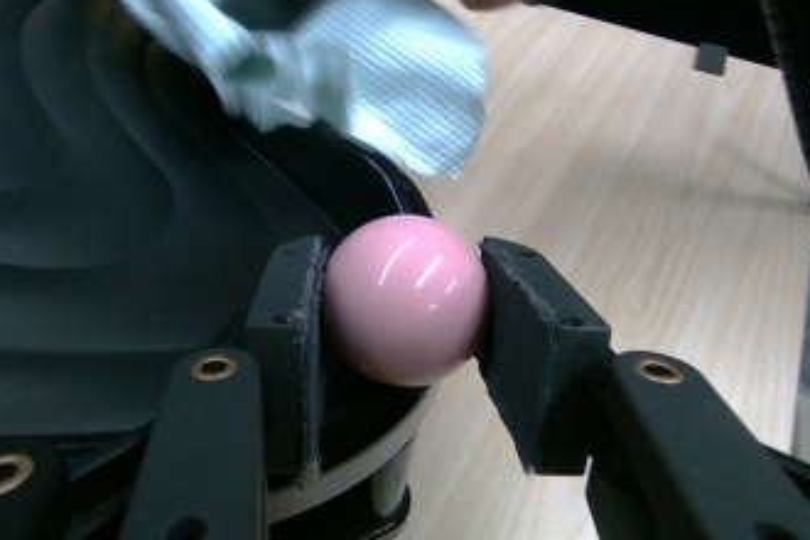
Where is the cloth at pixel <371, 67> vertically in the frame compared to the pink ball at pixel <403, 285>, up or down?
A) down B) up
B)
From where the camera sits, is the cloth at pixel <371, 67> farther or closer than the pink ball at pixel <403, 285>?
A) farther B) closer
A)
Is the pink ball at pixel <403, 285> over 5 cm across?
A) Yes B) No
B)
